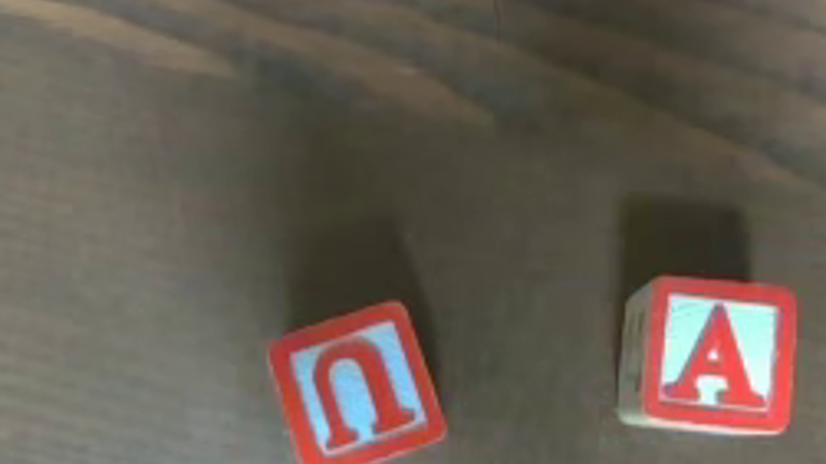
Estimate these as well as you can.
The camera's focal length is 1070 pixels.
### Can you estimate how wide the block @ x=347, y=363 actually is? Tell me briefly.
Around 31 mm, I'd say.

### Camera distance of the block @ x=347, y=363? Tell me briefly.
Roughly 218 mm from the viewpoint.

